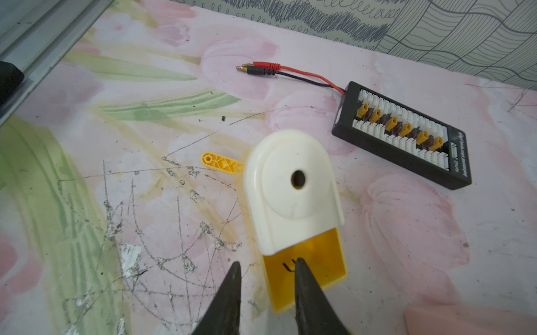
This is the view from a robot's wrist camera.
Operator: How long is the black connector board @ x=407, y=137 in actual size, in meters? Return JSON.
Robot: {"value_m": 0.146}
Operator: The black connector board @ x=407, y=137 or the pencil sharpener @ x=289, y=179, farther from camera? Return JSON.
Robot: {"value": "black connector board"}
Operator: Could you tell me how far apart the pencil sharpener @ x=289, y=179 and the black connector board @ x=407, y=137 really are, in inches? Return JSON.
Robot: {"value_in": 7.2}
